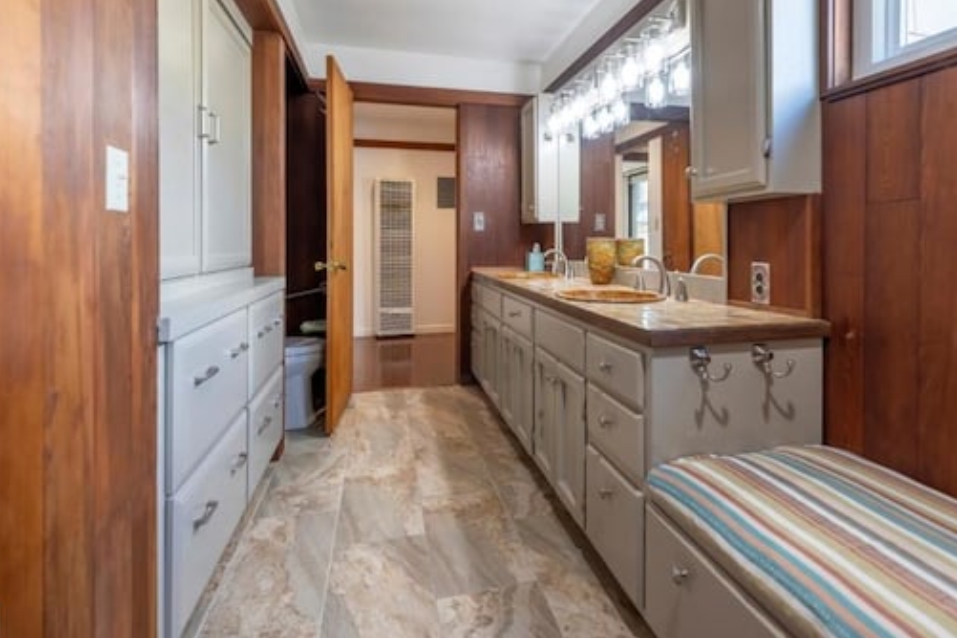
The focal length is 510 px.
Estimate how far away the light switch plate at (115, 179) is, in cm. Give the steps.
Opposite edges: (117, 147), (117, 212)
True size ≈ 10.9 cm
Size in the image = 212 - 147 = 65 px
Distance = focal length · true size / size in the image = 510 · 10.9 / 65 = 85.5 cm
